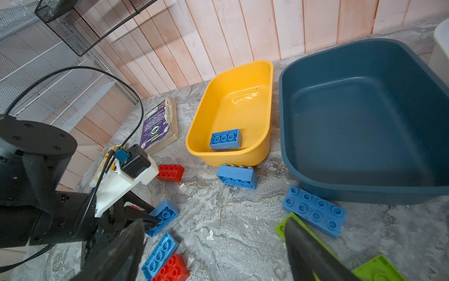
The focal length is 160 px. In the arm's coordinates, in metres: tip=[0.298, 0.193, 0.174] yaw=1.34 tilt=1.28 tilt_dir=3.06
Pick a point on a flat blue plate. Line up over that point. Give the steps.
Flat blue plate: pixel (314, 214)
Where the gripper would land: (270, 264)
Offset right in the picture ~ 0.069 m
Offset up in the picture ~ 0.040 m
Picture right, in the arm's axes = (cos(yaw), sin(yaw)) = (cos(1.34), sin(1.34)) = (0.229, 0.973)
Picture up, in the arm's axes = (-sin(yaw), cos(yaw)) = (-0.973, 0.229)
Move = offset right * picture right + offset up * picture up = 0.069 * (0.229, 0.973) + 0.040 * (-0.973, 0.229) = (-0.023, 0.076) m
Goal = tip + move = (0.298, 0.193) + (-0.023, 0.076) = (0.275, 0.269) m
Distance to move = sqrt((-0.023)**2 + 0.076**2) = 0.079 m
Lined up before moving (within 0.02 m)? 0.079 >= 0.02, so no
